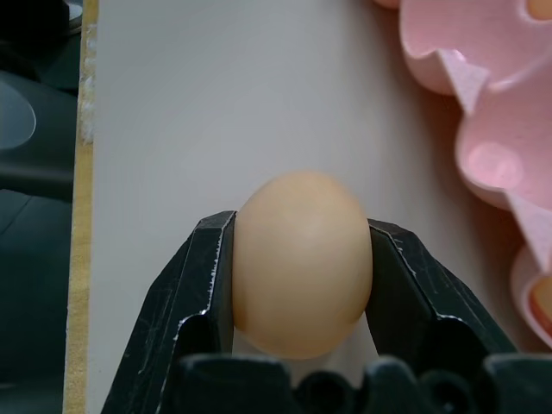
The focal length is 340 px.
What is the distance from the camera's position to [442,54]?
9.7 centimetres

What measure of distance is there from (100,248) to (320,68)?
0.102m

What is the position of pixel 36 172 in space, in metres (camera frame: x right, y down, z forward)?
(-0.187, -0.027, 0.269)

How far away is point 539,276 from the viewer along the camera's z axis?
83 mm

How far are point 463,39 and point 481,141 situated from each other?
1.62 inches

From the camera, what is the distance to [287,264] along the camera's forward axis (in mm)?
75

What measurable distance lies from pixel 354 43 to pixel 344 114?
3.3 centimetres

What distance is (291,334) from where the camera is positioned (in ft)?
0.250

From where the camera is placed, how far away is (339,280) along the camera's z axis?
7.5cm

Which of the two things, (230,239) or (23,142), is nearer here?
(230,239)

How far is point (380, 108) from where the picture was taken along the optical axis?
126 millimetres

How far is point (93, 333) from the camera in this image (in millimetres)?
102

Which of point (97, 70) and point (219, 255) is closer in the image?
point (219, 255)

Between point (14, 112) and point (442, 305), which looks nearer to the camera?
point (442, 305)

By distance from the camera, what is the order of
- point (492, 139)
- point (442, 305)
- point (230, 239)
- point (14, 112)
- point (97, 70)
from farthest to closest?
point (14, 112)
point (97, 70)
point (492, 139)
point (230, 239)
point (442, 305)

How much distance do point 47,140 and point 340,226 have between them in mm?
281

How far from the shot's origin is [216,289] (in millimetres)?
64

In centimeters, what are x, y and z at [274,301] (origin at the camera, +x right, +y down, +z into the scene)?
(0.1, 2.1, 7.5)

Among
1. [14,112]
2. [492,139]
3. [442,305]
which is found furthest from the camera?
[14,112]

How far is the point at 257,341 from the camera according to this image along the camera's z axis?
0.264 ft

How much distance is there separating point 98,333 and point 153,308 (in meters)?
0.054

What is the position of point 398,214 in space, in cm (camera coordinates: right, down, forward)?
(4.2, 0.3, 11.2)
